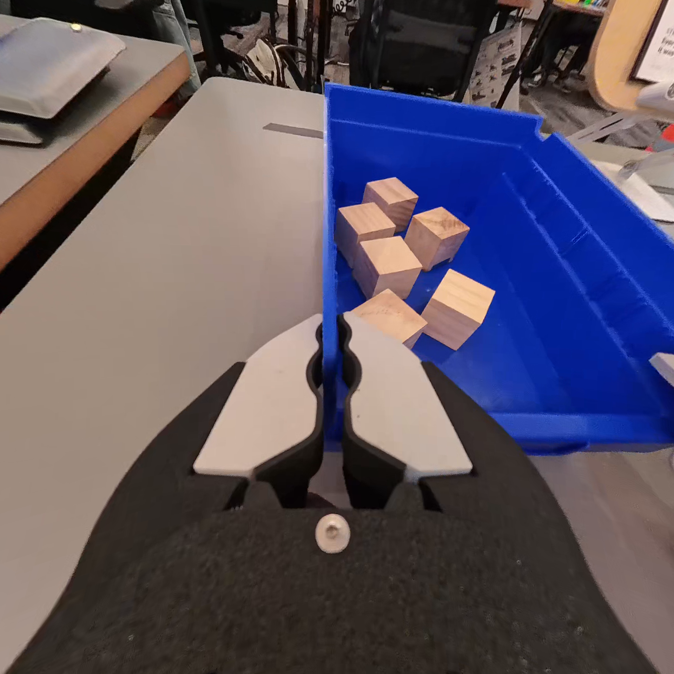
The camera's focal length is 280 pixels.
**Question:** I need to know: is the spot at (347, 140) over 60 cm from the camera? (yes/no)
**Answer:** no

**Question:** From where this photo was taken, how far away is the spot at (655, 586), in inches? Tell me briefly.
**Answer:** From the lens, the spot at (655, 586) is about 6 in away.

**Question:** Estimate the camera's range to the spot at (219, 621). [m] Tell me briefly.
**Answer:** The camera is separated from the spot at (219, 621) by 0.04 m.

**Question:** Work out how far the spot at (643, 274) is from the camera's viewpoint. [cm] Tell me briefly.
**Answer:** The spot at (643, 274) sits 18 cm from the camera.

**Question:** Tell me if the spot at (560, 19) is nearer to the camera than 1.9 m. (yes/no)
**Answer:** no

